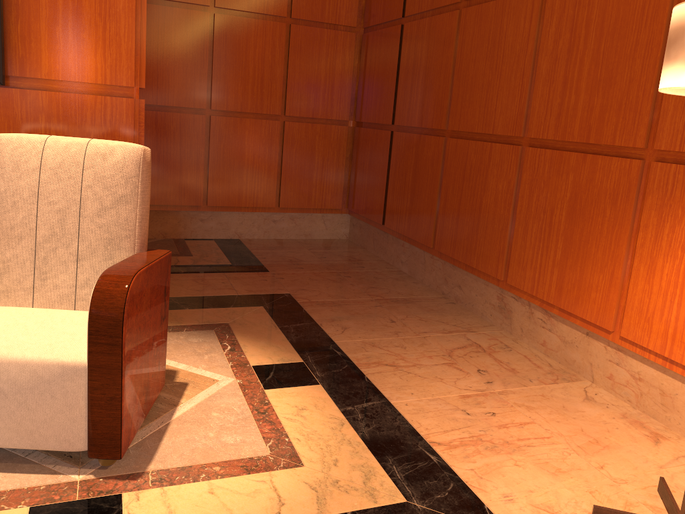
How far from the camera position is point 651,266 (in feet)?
7.92

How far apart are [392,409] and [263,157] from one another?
3.18 meters

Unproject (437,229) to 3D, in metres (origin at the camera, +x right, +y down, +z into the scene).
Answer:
(0.64, -0.02, 3.98)

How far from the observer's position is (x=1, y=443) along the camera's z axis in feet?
5.83

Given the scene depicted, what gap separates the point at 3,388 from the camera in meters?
1.73

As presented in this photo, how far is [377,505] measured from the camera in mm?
1756

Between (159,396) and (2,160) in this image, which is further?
(159,396)

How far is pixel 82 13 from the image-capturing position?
8.10ft

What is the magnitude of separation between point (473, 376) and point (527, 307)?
2.19 ft

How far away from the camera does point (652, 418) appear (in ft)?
8.06

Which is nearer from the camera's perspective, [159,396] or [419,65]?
[159,396]

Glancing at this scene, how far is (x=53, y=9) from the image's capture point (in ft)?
7.97

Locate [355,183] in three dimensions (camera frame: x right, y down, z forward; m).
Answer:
(0.12, -0.44, 5.30)

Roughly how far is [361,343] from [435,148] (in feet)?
5.25

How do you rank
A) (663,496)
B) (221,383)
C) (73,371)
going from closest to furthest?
(73,371) → (663,496) → (221,383)

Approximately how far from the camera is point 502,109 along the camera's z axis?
333 centimetres

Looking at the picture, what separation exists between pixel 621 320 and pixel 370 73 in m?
3.15

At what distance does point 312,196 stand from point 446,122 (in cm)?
176

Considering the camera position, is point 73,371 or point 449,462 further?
point 449,462

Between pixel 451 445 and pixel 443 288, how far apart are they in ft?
6.39

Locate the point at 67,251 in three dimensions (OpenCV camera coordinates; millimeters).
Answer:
(-965, 63, 2083)

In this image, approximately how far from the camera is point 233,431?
6.87ft

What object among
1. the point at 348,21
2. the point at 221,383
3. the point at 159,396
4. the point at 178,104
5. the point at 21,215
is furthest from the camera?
the point at 348,21
